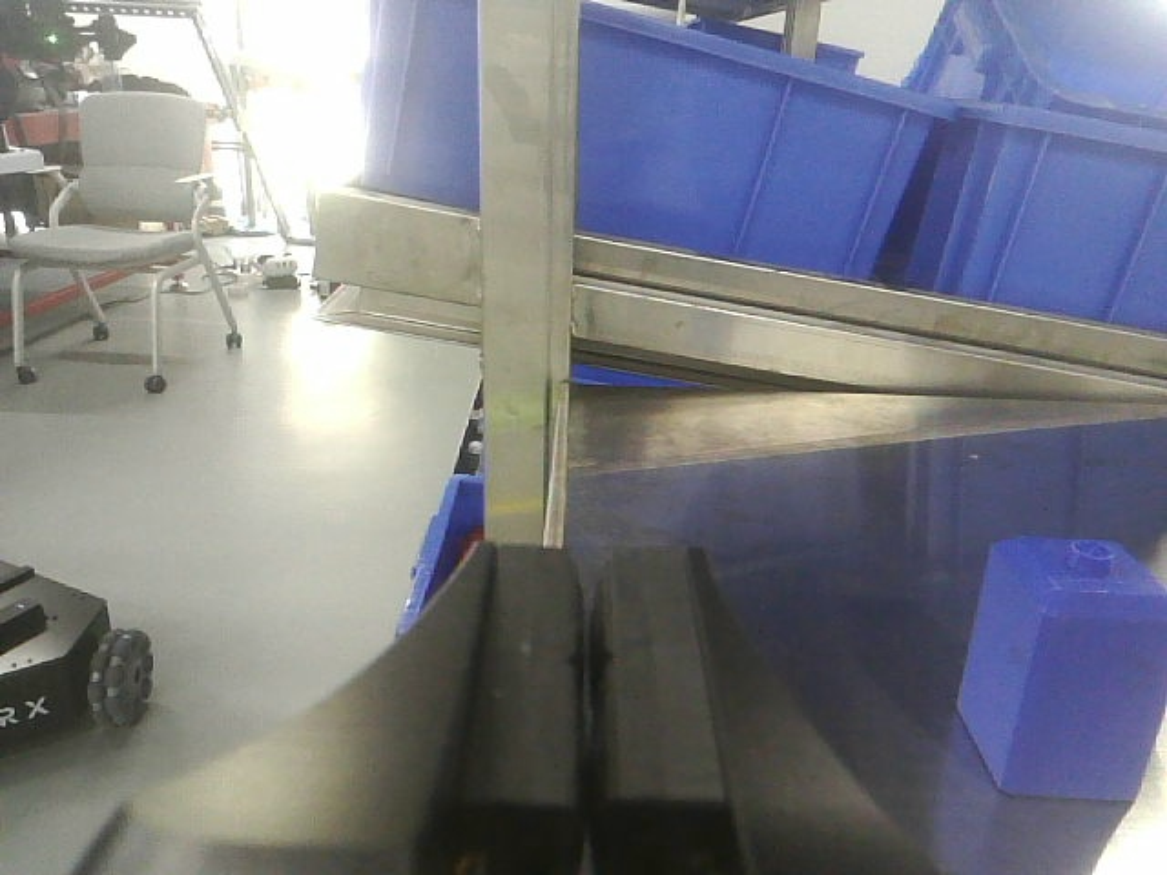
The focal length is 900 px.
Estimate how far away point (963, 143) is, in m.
0.689
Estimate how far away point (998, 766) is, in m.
0.281
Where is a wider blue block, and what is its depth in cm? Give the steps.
Position in the image: (1063, 691)
Edges: (1057, 795), (1072, 542)
Size in the image = √((1072 − 1057)² + (795 − 542)²) = 253 px
Real size ≈ 7.8 cm
Depth = focal length × real size / size in the image = 900 × 7.8 / 253 = 27.7 cm
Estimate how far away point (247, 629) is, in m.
1.323
